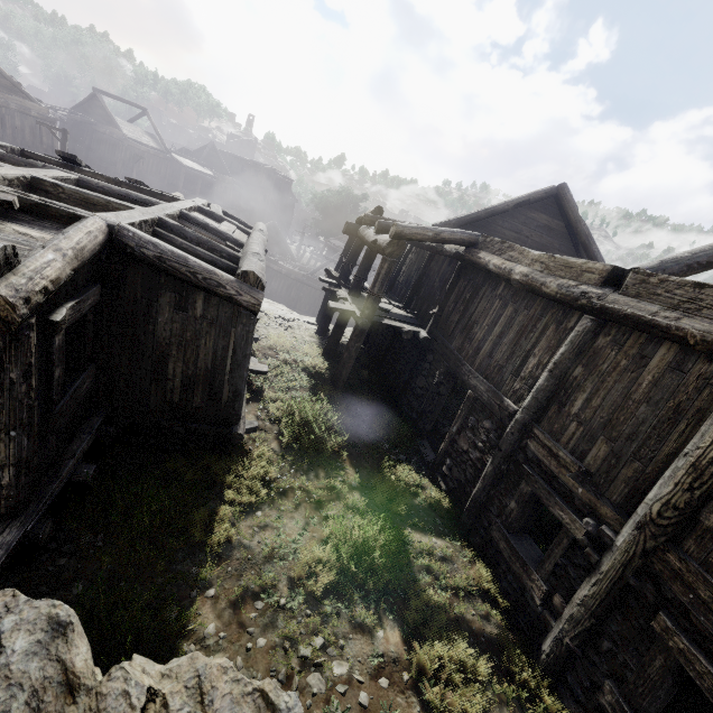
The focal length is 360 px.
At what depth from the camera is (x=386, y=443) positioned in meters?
9.15

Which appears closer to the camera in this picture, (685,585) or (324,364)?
(685,585)

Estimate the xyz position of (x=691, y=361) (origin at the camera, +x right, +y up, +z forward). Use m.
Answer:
(4.17, -0.06, 4.46)

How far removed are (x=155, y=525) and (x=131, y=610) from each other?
3.47 ft

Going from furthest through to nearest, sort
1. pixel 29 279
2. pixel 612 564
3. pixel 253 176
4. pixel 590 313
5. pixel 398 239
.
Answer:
pixel 253 176, pixel 398 239, pixel 590 313, pixel 612 564, pixel 29 279

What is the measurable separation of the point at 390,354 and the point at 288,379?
167 inches

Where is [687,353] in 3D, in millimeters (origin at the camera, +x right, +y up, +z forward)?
(4177, 36, 4511)

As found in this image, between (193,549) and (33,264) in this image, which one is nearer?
(33,264)

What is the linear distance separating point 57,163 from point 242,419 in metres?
9.48

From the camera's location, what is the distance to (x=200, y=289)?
5.88m

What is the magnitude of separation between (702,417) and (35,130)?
3722cm

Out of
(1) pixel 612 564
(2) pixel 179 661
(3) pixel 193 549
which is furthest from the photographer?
(3) pixel 193 549

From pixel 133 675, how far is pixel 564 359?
260 inches

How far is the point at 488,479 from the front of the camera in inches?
270

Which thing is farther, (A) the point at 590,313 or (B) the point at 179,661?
(A) the point at 590,313

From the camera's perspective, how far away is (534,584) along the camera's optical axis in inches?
214

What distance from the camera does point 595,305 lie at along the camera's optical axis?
5.85 m

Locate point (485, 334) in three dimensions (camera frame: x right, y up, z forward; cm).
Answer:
(304, 51, 840)

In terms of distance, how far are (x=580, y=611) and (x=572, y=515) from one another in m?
1.18

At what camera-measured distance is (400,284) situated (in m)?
14.3

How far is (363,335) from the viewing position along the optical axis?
10499 millimetres

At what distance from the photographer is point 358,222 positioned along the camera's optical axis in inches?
607

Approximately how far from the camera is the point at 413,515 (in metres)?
7.19
